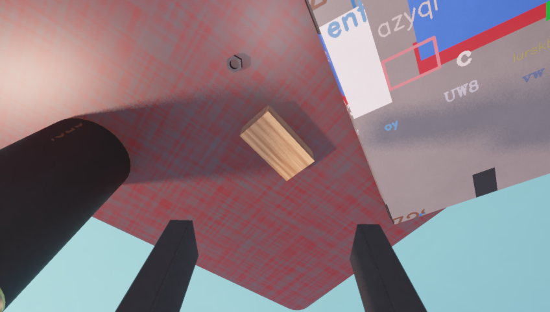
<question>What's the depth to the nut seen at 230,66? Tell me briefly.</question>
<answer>It's roughly 17.5 cm from the lens.</answer>
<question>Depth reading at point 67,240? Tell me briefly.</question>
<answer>About 15.6 cm.</answer>
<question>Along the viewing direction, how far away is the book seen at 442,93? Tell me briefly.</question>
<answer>It's roughly 17.3 cm from the lens.</answer>
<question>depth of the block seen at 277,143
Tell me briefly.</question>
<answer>Looks like 18.9 cm.</answer>
